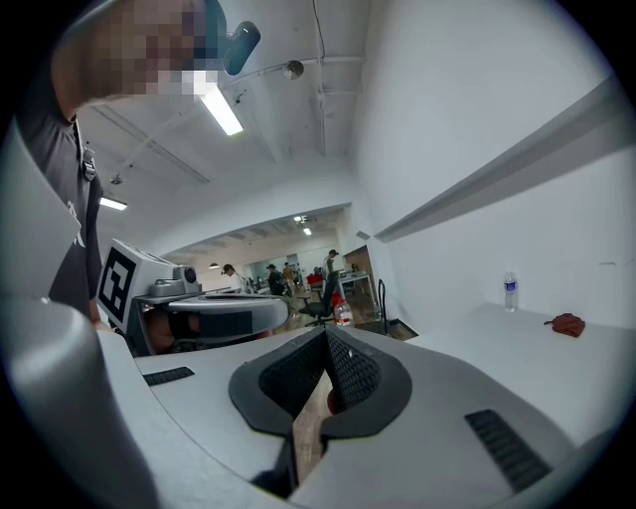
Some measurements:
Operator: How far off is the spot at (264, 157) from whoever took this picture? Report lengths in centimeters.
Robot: 217.2 cm
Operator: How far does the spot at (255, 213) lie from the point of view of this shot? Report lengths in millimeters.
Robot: 2146 mm
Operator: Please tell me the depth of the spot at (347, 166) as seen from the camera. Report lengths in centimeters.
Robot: 210.2 cm
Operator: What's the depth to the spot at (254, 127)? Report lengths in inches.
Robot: 55.8 in
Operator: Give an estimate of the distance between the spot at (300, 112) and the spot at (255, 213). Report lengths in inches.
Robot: 60.1 in
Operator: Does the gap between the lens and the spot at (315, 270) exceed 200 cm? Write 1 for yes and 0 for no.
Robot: 1
